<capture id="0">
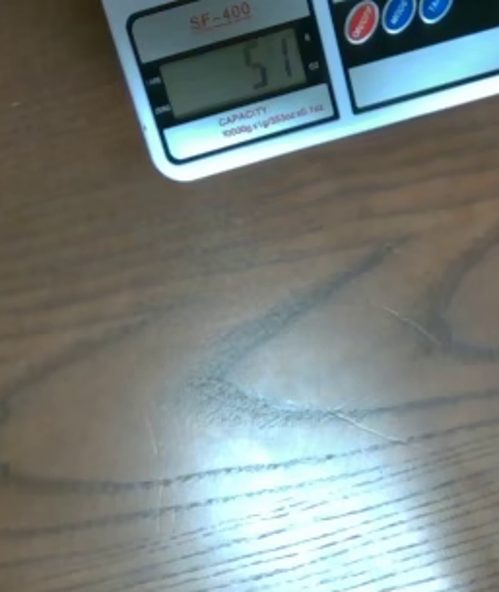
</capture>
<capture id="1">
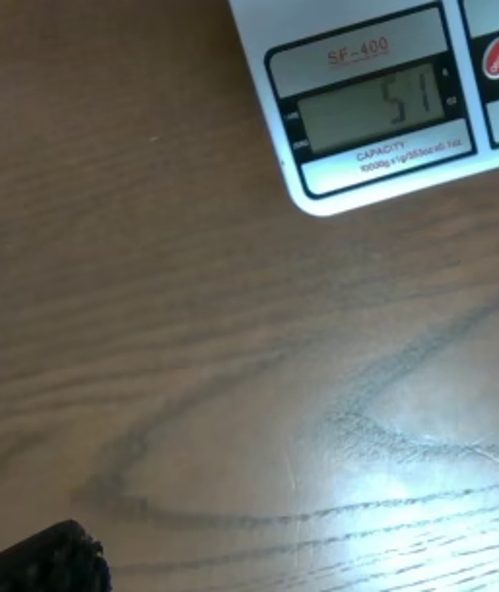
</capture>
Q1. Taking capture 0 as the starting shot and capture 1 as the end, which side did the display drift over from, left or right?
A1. Left

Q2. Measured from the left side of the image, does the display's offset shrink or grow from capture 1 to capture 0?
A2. Shrink

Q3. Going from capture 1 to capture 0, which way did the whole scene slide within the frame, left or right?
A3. Left

